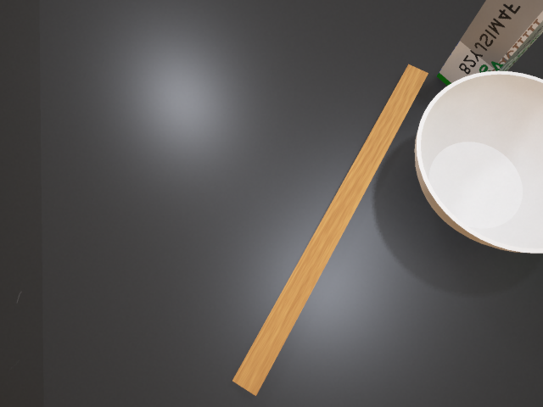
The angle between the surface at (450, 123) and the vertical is 30°.
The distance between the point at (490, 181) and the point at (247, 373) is 20.5 centimetres.
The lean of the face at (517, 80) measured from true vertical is 12°.
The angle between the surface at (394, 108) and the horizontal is 0°.
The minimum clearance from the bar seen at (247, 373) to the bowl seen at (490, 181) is 2.3 centimetres.
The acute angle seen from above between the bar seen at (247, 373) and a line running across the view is 60°.
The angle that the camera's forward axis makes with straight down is 17°.
